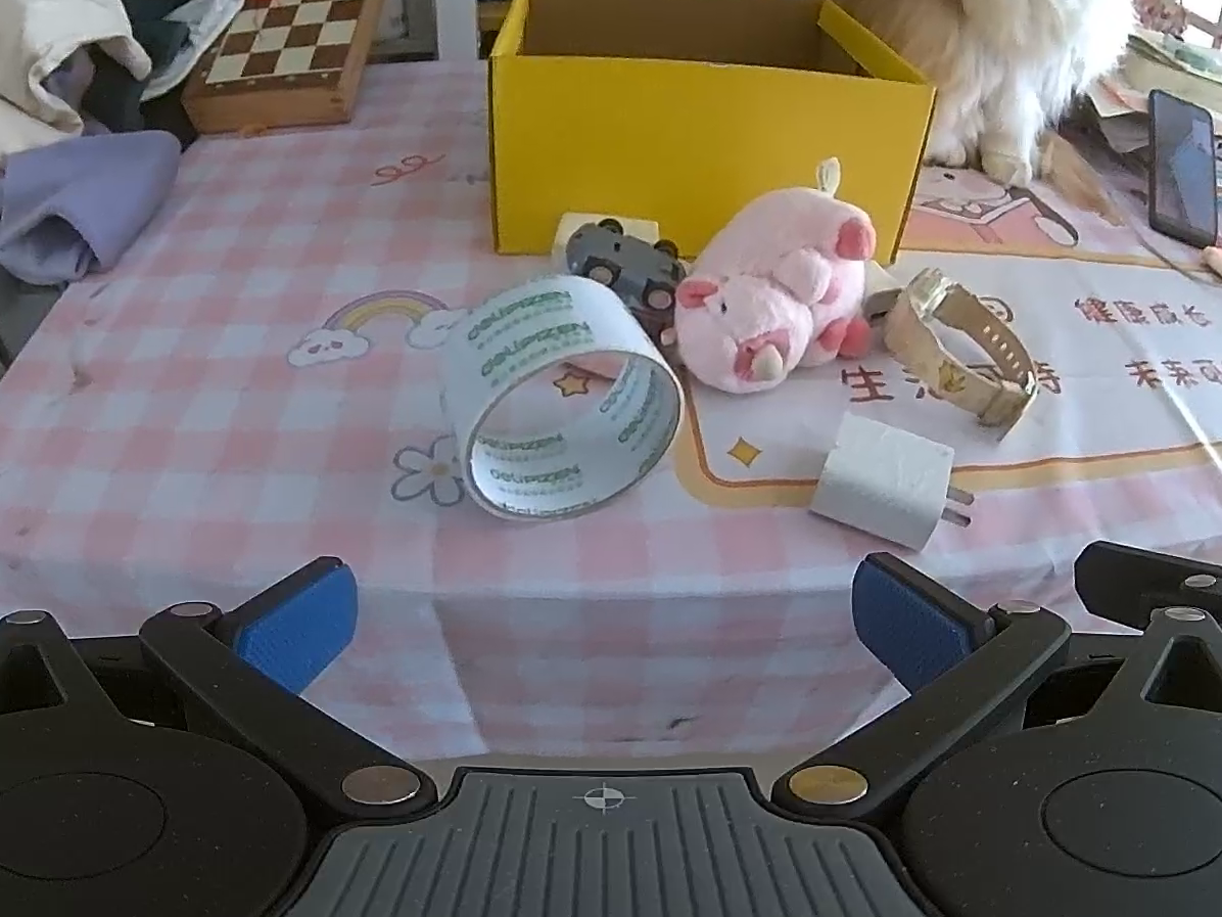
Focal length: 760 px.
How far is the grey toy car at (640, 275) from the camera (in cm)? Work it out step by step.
Actual size ≈ 6.0 cm
Edges: (579, 226), (675, 303)
Size in pixels = √((675 − 579)² + (303 − 226)²) = 123 px
Depth = focal length × actual size / size in pixels = 760 × 6.0 / 123 = 37.1 cm
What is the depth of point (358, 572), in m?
0.265
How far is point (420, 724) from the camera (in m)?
0.337
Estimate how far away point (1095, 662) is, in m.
0.077
